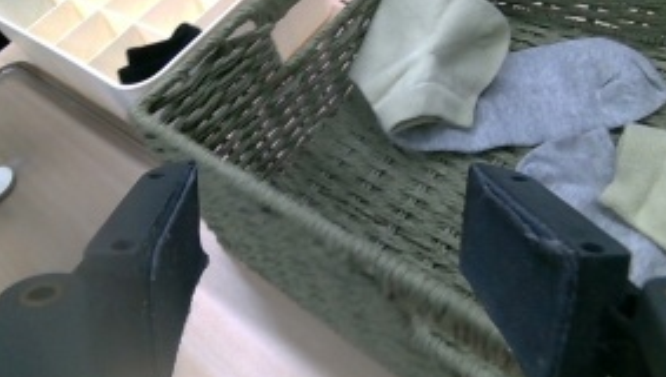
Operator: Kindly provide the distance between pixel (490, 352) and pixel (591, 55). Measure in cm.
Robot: 22.9 cm
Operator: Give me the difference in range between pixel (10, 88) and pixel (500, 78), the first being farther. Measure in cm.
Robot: 14.6 cm
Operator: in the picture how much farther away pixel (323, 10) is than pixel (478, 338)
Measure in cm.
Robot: 26.6 cm
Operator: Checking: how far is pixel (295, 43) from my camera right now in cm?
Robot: 39.5 cm
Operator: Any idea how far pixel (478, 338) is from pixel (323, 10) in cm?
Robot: 32.5 cm
